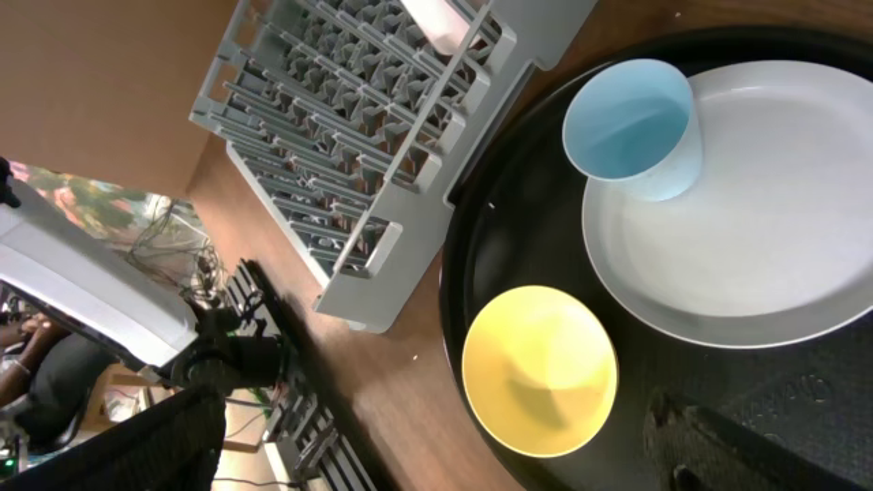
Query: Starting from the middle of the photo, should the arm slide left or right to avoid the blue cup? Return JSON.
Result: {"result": "left"}
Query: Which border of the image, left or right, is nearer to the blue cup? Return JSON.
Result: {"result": "right"}
